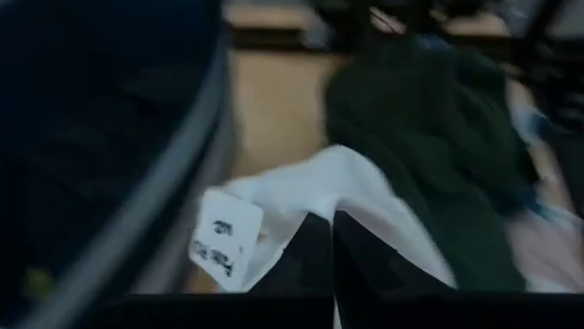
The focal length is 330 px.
I need to know which of the point at column 551, row 140 and the point at column 106, row 298 is farther from the camera. Tell me briefly.
The point at column 551, row 140, it's more distant.
So how much further back is the point at column 249, row 26 than the point at column 164, row 301, then? Tell me briefly.
741 mm more distance.
How much distance separates the camera from the point at column 74, row 320? Tell me briefly.
It's roughly 197 mm from the lens.
Kindly provide the distance between the point at column 74, row 320 and the point at column 106, row 298. Tell me briefly.
It comes to 23 mm.
Tell me how much more distant the point at column 249, row 86 is than the point at column 466, row 193. Tell me briefly.
The point at column 249, row 86 is farther by 318 mm.
Distance between the point at column 249, row 26 and the point at column 164, row 301 please
Tell me briefly.
I'd say 818 mm.
